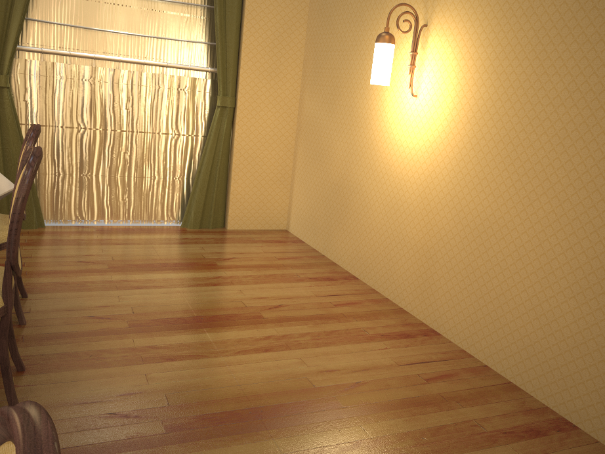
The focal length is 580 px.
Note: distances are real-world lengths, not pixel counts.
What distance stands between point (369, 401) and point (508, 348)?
0.80 meters

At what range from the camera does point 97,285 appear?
11.3 feet

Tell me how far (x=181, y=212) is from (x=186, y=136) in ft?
2.16

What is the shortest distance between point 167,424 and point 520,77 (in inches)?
85.4

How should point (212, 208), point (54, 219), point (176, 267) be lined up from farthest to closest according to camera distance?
1. point (212, 208)
2. point (54, 219)
3. point (176, 267)

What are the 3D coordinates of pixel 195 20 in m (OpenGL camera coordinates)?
(-0.88, 1.69, -4.73)

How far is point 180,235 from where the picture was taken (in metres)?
4.70

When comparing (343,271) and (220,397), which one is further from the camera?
(343,271)

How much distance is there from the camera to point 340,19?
14.3ft

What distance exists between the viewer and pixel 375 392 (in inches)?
100

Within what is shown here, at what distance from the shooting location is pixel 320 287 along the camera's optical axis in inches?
151

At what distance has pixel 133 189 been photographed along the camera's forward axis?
4.82 meters

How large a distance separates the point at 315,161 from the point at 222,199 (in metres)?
0.90

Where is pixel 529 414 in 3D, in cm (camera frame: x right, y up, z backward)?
(98, -80, -251)

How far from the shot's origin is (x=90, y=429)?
6.80ft

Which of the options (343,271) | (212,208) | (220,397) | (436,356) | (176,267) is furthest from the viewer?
(212,208)

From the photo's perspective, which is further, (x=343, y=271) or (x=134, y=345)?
(x=343, y=271)

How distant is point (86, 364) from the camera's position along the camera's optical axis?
252cm

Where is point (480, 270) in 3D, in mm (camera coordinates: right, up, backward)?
(911, -223, -2979)

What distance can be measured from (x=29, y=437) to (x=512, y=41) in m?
2.81

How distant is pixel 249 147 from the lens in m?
4.95

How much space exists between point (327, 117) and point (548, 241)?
234cm

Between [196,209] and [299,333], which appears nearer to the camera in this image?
[299,333]
